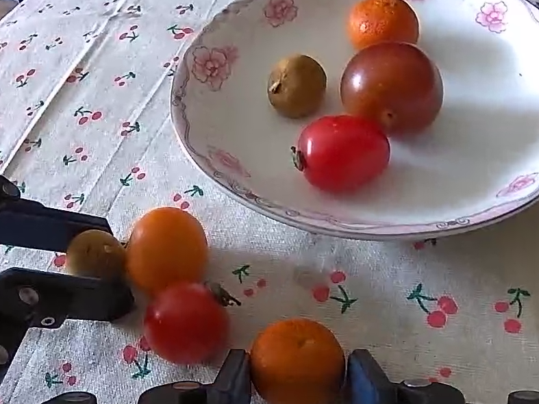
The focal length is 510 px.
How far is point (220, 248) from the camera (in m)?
0.201
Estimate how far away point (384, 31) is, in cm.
21.9
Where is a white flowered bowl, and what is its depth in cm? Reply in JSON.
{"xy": [509, 133], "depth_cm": 20.1}
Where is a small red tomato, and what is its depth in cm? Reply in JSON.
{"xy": [338, 155], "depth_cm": 18.1}
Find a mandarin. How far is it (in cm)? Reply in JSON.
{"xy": [296, 361], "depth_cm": 13.7}
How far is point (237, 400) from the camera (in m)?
0.112
